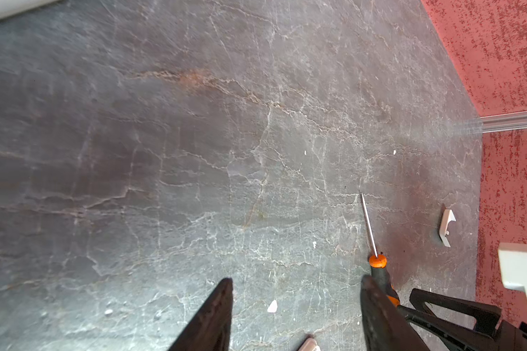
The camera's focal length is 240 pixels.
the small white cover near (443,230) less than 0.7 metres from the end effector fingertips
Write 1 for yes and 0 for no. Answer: 1
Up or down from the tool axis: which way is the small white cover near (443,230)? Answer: down
